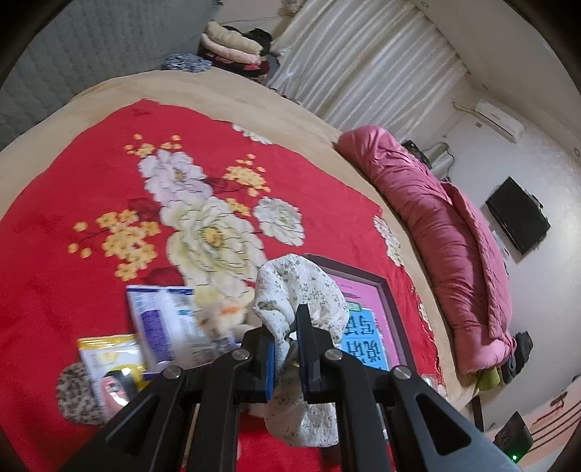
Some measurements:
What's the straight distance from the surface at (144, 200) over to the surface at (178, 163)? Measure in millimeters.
Roughly 123 mm.

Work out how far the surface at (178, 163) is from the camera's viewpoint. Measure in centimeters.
Roughly 35.6 cm.

